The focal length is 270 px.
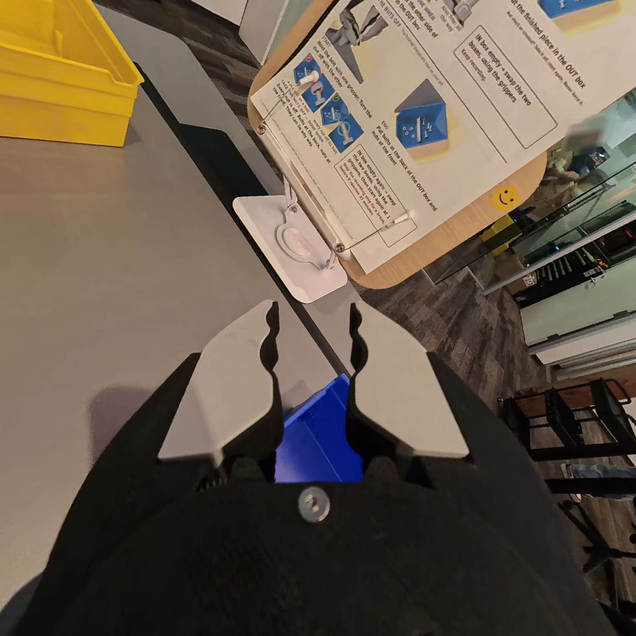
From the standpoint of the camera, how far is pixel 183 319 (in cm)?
32.4

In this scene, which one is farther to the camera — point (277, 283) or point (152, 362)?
point (277, 283)

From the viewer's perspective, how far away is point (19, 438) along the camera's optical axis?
0.208 meters

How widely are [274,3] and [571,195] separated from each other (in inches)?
160.31

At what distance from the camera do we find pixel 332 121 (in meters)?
0.333

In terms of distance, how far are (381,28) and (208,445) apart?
1.421 ft

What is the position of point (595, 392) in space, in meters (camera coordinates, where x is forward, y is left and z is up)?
(1.757, -1.829, -0.490)

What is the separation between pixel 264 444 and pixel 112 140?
483 mm

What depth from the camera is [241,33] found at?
102.94 inches

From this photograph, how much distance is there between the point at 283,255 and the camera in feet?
1.552

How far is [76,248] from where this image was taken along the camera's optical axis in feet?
0.952

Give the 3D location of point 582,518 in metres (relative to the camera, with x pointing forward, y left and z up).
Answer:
(2.101, -2.083, -1.580)

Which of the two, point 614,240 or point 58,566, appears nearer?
point 58,566

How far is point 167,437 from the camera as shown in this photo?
0.217 feet

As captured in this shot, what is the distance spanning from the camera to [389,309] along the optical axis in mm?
1969

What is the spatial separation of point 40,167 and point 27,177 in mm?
21

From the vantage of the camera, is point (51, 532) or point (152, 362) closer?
point (51, 532)
